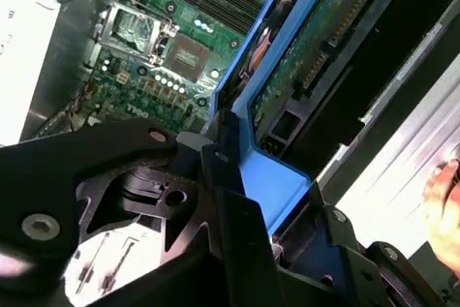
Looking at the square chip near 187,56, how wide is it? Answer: 4.1 centimeters
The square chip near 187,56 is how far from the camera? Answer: 41.6 centimeters
